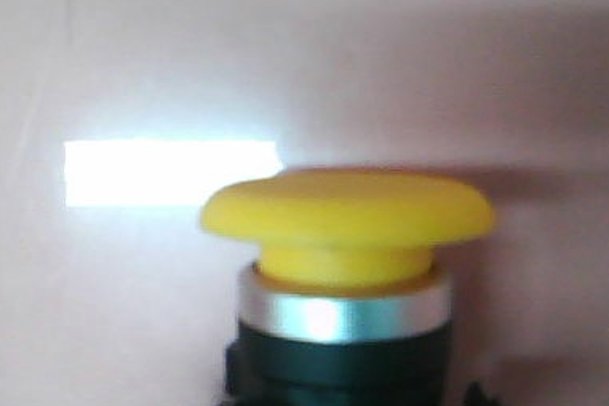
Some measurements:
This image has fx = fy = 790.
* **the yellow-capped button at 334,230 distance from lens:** 8.9 centimetres.
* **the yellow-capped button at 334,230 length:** 3.5 centimetres.
